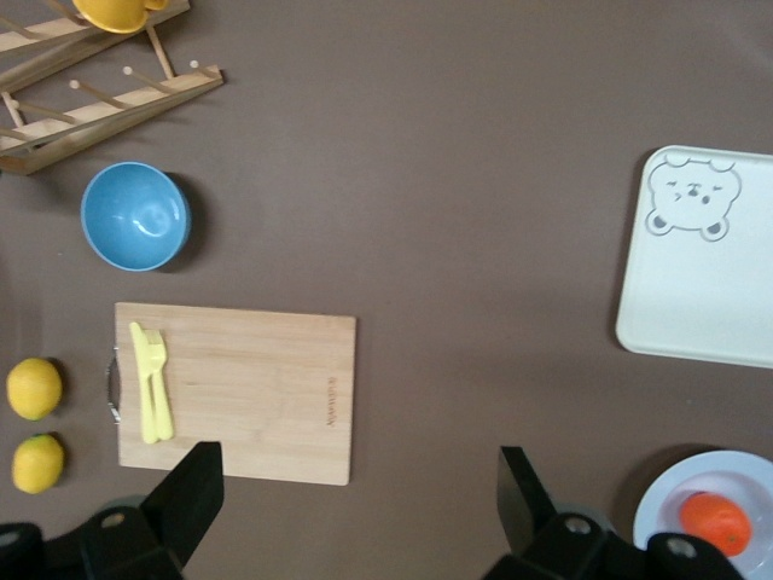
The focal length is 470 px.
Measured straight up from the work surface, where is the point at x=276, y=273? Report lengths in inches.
0.0 inches

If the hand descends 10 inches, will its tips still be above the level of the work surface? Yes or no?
yes

